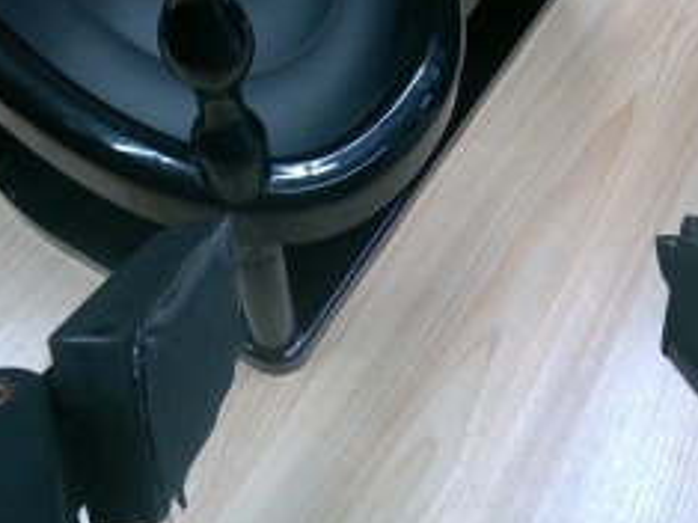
Who's closer to the camera, the point at (138, 147) or the point at (384, 87)?
[1] the point at (138, 147)
[2] the point at (384, 87)
1
How far back from the lens is the point at (613, 28)?
[1] 0.329 metres
[2] 1.254 metres
[3] 0.514 metres
[4] 0.803 metres
1
Work out how far the point at (693, 334) is from the camera's viewpoint.
[1] 0.190 metres
[2] 0.045 metres
[3] 0.092 metres
3
Which of the point at (684, 63) and the point at (426, 72) is the camera farther from?
[1] the point at (684, 63)
[2] the point at (426, 72)
1
Now find how far the point at (426, 72) is from the point at (138, 147).
[1] 0.050 metres
[2] 0.107 metres
[3] 0.073 metres
[4] 0.156 metres
3
Estimate how far from the lens the point at (610, 301) is.
[1] 0.478 metres
[2] 0.071 metres
[3] 0.135 metres
[4] 0.254 metres
4
From the point at (384, 87), how far is the point at (693, 334)?
[1] 0.219 metres
[2] 0.458 metres
[3] 0.105 metres
3
